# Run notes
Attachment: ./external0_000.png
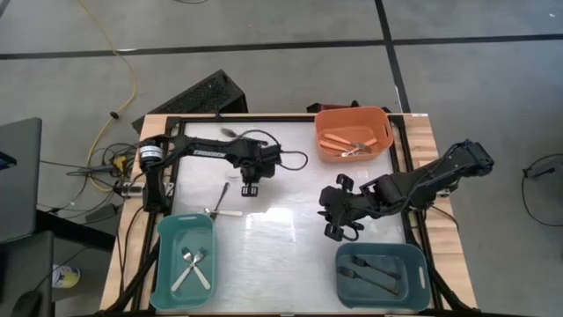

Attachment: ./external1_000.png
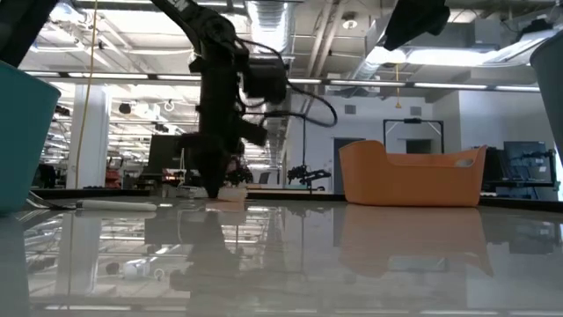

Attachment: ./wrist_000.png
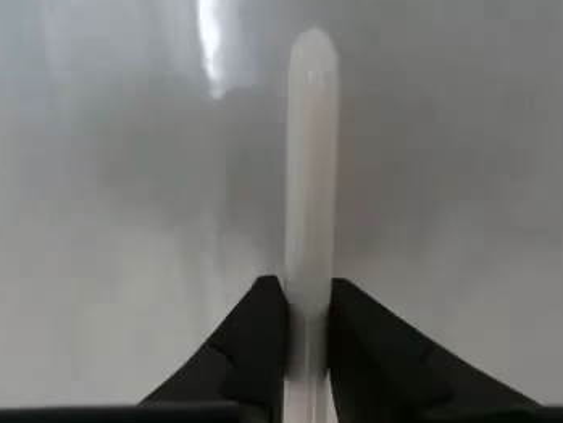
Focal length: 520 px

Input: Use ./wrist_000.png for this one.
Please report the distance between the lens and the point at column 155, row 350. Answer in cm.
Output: 13.3 cm.
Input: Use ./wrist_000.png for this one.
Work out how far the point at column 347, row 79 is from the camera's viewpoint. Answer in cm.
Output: 10.8 cm.
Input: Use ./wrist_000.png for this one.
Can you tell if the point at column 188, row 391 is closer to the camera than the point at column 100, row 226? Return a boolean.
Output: True
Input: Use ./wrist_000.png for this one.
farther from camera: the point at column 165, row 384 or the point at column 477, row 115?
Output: The point at column 477, row 115.
